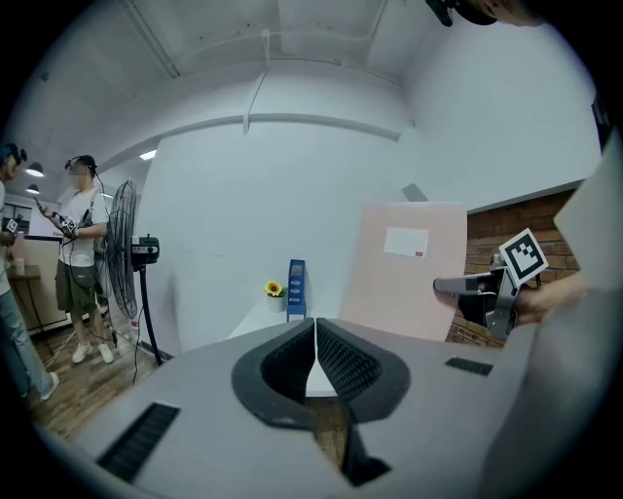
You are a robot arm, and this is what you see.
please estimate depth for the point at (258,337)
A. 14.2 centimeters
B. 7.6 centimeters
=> B
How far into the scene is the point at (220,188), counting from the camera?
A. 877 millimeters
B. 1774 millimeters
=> A
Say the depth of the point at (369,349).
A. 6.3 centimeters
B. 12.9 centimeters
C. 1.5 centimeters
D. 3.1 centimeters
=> A
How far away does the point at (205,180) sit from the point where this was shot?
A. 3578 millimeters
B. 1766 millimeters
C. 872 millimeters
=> C
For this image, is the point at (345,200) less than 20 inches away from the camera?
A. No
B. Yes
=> A
